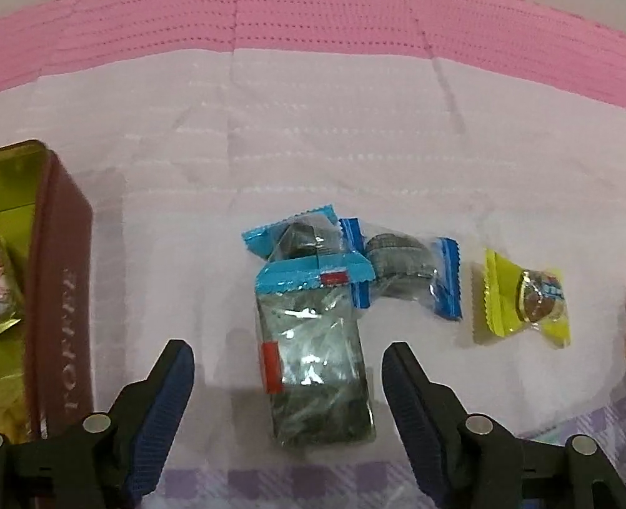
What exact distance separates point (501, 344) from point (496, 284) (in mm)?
30

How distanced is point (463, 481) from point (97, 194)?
0.201 meters

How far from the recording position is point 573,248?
19.2 centimetres

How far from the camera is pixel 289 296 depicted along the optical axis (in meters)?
0.140

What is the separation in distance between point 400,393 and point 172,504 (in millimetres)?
104

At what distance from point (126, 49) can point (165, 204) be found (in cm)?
15.0

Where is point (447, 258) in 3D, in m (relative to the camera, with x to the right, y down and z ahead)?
(0.063, 0.002, 0.172)

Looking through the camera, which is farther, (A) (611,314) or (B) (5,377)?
(A) (611,314)

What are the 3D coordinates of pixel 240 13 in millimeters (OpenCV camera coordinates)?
(-54, -188, 254)

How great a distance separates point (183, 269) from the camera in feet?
0.549

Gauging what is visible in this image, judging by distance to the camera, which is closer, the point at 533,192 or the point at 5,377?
the point at 5,377

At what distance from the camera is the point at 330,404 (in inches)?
4.91

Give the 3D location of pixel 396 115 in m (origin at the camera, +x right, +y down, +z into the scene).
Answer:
(0.052, -0.084, 0.220)

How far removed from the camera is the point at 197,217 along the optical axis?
0.587 feet

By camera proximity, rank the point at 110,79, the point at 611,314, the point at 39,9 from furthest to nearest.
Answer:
the point at 39,9 → the point at 110,79 → the point at 611,314

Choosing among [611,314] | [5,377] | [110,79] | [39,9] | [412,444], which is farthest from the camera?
[39,9]

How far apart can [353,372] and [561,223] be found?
0.165 metres

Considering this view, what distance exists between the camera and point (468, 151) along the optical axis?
0.700ft

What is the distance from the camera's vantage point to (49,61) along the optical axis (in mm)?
225

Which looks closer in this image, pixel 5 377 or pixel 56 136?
pixel 5 377

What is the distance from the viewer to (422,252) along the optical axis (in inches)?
6.30

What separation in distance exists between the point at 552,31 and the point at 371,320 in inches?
14.82

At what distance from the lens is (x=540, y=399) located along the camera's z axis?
154 millimetres
